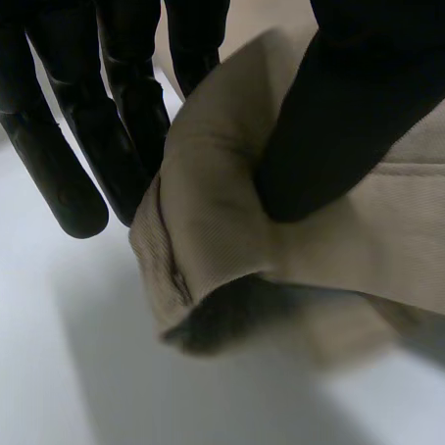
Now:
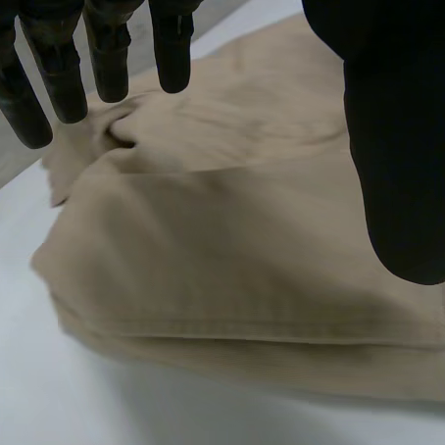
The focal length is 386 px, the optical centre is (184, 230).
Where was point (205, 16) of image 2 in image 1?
out of view
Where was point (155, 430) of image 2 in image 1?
out of view
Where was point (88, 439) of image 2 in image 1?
out of view
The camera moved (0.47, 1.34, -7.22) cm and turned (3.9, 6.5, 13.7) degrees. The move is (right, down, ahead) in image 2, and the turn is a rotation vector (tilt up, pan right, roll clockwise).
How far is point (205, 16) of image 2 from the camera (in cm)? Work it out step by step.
Same point in image 1: out of view, so can't triangulate
Depth ≈ 76.9 cm
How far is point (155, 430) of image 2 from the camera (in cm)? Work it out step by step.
Same point in image 1: out of view, so can't triangulate
Depth ≈ 23.2 cm
